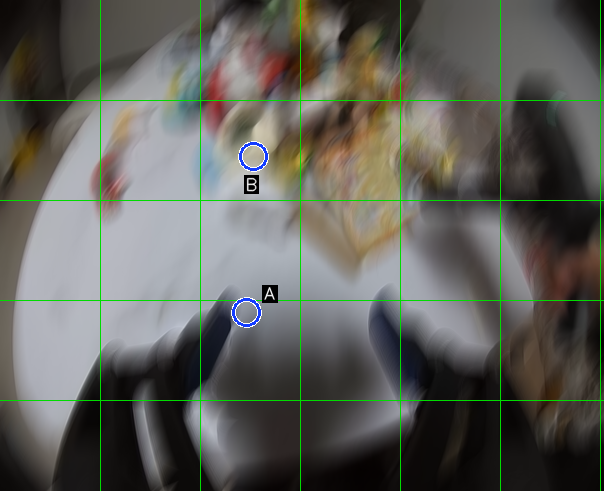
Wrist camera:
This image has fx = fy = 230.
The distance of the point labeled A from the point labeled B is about 5.6 inches.
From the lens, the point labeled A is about 6.7 inches away.
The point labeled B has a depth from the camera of 8.3 inches.
